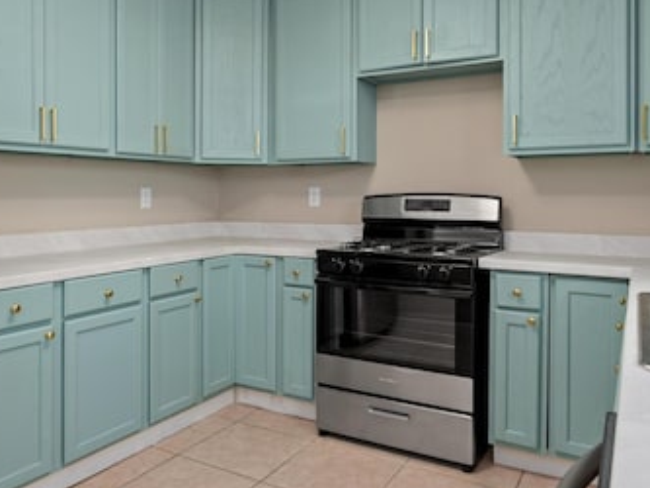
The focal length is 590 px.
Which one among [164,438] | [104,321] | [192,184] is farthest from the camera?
[192,184]

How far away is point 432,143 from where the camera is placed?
3376mm

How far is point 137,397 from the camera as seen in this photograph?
2.73 meters

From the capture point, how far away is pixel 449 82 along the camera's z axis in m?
3.29

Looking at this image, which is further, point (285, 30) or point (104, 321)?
point (285, 30)

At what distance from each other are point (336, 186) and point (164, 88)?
1.20 metres

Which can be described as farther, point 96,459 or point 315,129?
point 315,129

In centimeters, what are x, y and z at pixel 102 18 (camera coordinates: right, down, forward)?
(-109, -110, 270)

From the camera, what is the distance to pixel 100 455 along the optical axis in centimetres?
260

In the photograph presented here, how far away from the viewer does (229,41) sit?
3404 mm

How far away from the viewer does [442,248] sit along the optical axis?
301 centimetres

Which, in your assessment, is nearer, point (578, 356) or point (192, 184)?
point (578, 356)

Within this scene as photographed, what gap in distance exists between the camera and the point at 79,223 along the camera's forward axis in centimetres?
302

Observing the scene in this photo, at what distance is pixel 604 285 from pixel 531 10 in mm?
1295

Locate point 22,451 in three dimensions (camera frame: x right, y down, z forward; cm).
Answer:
(-114, 77, 221)

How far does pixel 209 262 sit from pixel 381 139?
1.26m

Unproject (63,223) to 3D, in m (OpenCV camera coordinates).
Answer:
(-1.34, -0.11, 2.93)

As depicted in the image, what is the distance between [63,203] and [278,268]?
1.17 meters

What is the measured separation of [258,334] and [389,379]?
80cm

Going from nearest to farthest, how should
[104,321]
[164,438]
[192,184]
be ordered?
[104,321], [164,438], [192,184]

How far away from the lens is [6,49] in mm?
2265

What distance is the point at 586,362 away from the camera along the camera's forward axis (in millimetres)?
2592

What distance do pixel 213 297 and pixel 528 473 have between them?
67.1 inches
